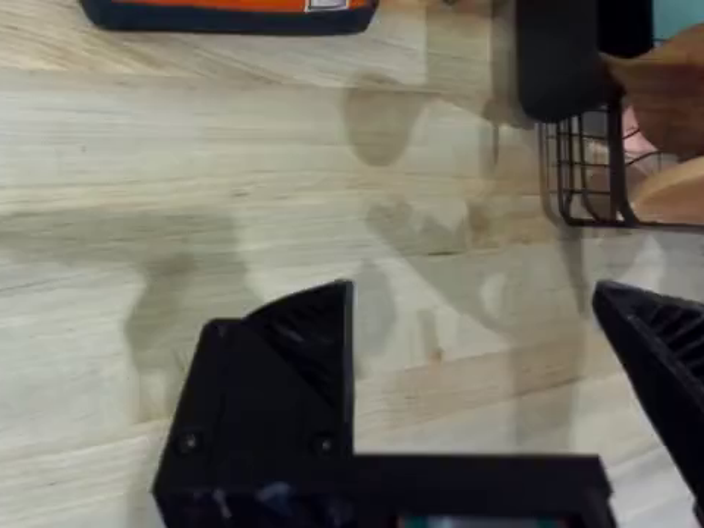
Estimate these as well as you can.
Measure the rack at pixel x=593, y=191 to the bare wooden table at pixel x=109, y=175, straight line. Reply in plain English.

The direct distance between the rack at pixel x=593, y=191 and the bare wooden table at pixel x=109, y=175 works out to 44.0 centimeters.

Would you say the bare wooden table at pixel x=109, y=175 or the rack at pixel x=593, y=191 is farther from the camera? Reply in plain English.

Comparing how far the bare wooden table at pixel x=109, y=175 and the rack at pixel x=593, y=191 are from the camera, the farther is the rack.

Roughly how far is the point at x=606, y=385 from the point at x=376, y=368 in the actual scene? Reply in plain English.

A string stretched from the point at x=606, y=385 to the point at x=376, y=368 would measure 26.0 centimeters.

